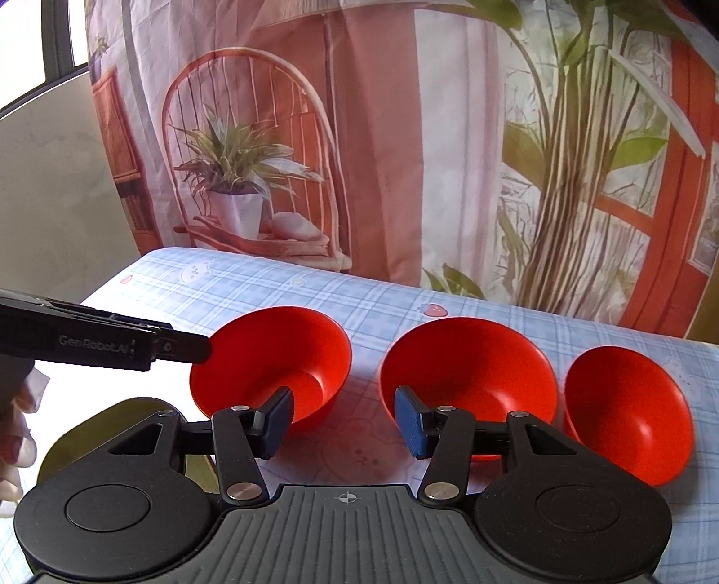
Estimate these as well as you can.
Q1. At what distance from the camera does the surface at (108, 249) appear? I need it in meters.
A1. 0.935 m.

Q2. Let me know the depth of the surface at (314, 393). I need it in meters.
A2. 0.268 m.

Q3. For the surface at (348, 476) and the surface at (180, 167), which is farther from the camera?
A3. The surface at (180, 167).

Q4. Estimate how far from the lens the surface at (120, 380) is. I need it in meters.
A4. 0.299 m.

